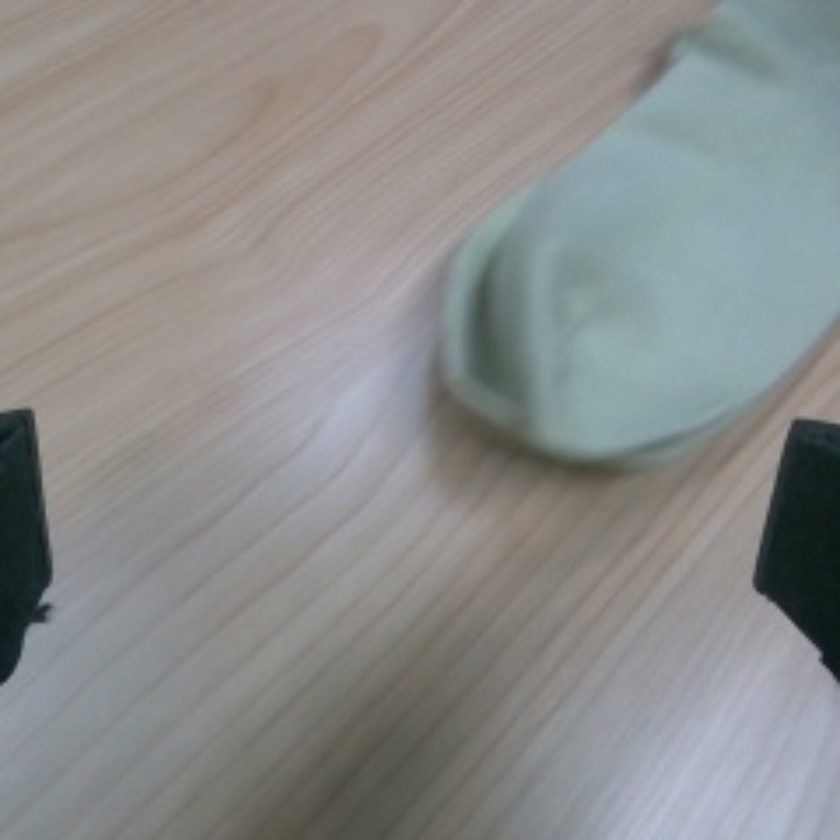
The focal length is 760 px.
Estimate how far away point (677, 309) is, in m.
0.190
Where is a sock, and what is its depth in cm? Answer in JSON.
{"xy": [712, 246], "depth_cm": 20.1}
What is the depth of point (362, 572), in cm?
15.5
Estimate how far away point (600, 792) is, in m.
0.136
